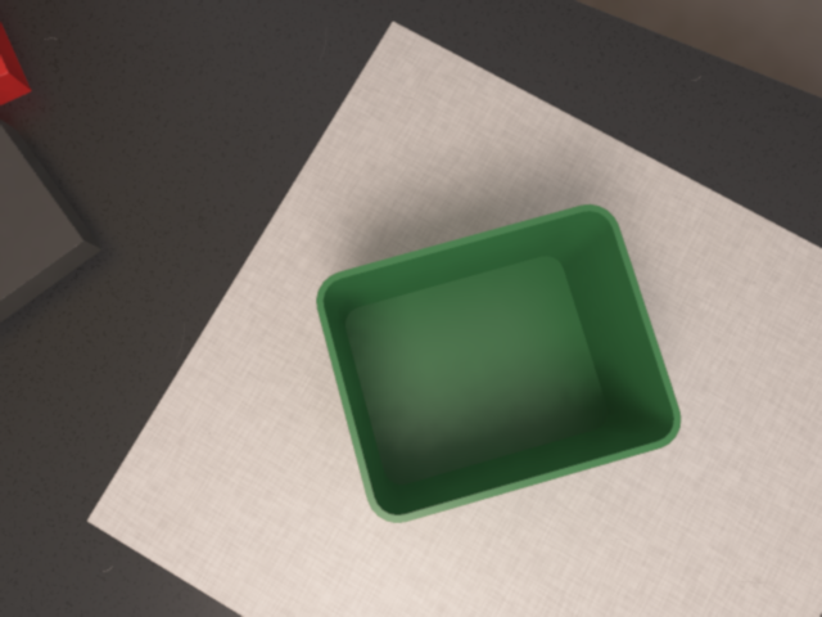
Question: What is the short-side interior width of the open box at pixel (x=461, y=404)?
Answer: About 11 centimeters

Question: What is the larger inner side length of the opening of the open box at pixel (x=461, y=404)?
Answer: About 14 centimeters

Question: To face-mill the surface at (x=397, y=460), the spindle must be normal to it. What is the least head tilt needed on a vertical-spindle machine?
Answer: About 0 degrees

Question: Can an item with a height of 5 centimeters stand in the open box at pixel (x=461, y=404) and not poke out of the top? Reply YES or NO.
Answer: YES

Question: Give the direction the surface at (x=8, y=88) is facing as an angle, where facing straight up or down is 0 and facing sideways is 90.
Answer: About 90 degrees

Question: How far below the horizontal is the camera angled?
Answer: About 82 degrees

